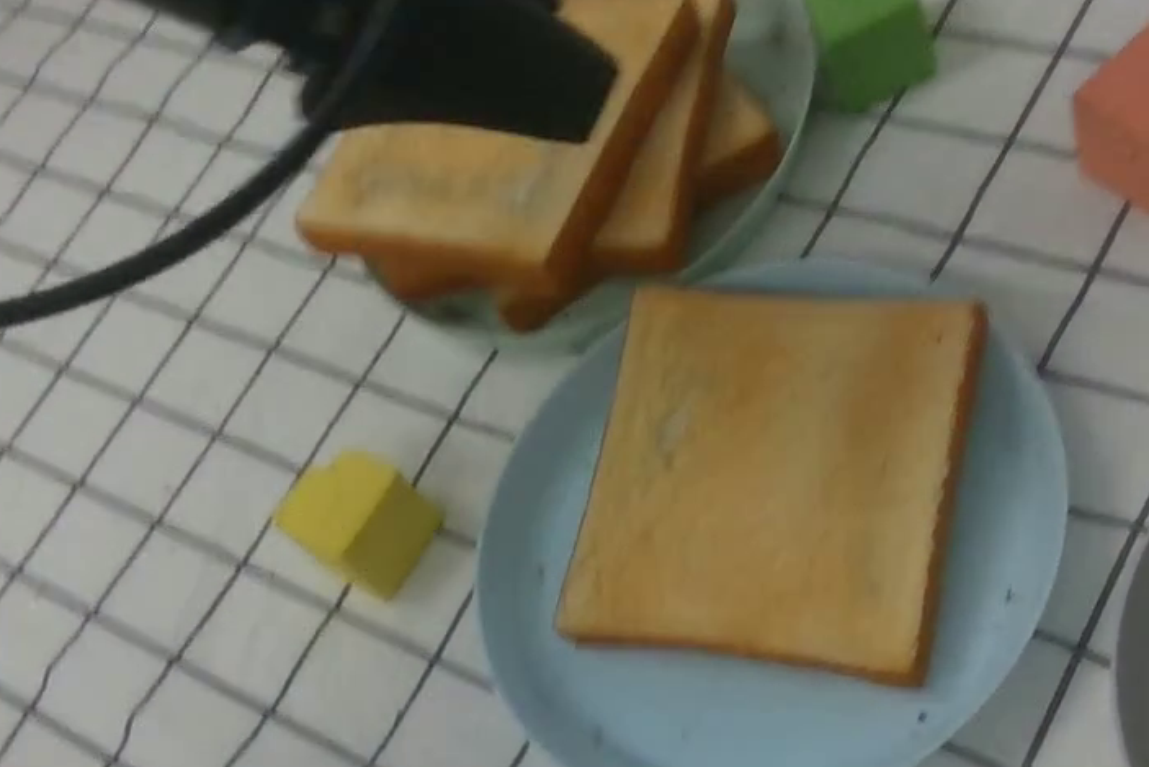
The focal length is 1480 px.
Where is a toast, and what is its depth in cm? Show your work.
Location: (759, 547)
Endpoints: (747, 655), (795, 299)
Size in the image = sqrt((795 - 747)^2 + (655 - 299)^2) = 359 px
True size ≈ 11.5 cm
Distance = focal length * true size / size in the image = 1480 * 11.5 / 359 = 47.4 cm
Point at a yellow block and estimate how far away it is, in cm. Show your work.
Location: (360, 519)
Endpoints: (300, 477), (419, 556)
Size in the image = sqrt((419 - 300)^2 + (556 - 477)^2) = 143 px
True size ≈ 4.9 cm
Distance = focal length * true size / size in the image = 1480 * 4.9 / 143 = 50.7 cm
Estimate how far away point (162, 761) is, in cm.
52.4
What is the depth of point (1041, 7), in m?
0.53
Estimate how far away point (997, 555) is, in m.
0.44
